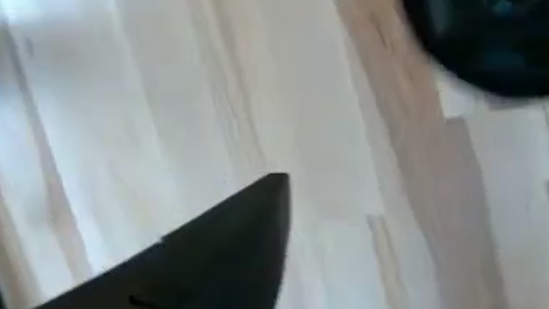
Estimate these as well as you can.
Relative to the camera, the point at (266, 92) sits at a depth of 0.317 m.
The estimated depth of the point at (177, 111) from the camera is 0.350 m.
Relative to the camera, the point at (215, 150) sits at a depth of 0.346 m.
The point at (84, 67) lies at a distance from the point at (371, 277) of about 0.222 m.
From the viewpoint of this photo, the point at (215, 41) is 0.322 m away.
